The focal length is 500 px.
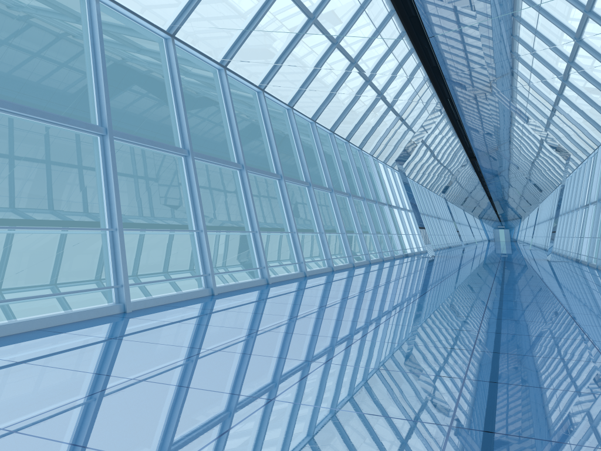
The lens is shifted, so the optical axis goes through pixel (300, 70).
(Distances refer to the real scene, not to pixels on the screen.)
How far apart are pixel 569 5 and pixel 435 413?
567 cm

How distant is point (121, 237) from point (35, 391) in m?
3.35

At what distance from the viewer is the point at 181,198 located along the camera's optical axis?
40.4 m

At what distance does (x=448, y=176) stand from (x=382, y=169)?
458 cm

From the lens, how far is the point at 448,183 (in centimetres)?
3062

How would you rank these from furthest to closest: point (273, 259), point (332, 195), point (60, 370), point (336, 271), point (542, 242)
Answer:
point (542, 242)
point (273, 259)
point (332, 195)
point (336, 271)
point (60, 370)

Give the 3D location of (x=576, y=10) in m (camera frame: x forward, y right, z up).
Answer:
(6.94, 3.85, 0.83)

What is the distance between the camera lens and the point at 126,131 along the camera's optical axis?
47.3 meters

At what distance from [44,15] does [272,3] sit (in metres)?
55.7

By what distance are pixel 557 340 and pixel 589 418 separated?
2319 mm

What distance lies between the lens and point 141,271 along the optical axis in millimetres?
41016

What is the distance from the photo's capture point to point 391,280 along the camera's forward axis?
10.5 m

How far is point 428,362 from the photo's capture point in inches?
151

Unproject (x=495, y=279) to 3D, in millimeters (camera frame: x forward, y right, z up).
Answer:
(11322, 4433, -4752)

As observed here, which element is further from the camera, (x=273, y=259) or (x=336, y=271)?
(x=273, y=259)

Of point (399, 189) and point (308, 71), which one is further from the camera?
point (399, 189)

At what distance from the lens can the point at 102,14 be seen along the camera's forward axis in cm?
5353

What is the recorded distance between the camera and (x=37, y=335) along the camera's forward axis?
458cm

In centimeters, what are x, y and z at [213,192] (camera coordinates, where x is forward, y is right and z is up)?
(3799, -666, -935)

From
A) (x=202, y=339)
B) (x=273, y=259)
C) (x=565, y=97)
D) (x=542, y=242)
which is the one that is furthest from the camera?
(x=542, y=242)

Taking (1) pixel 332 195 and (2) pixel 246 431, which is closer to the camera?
(2) pixel 246 431

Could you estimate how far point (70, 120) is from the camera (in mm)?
6293

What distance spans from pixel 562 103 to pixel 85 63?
163 ft
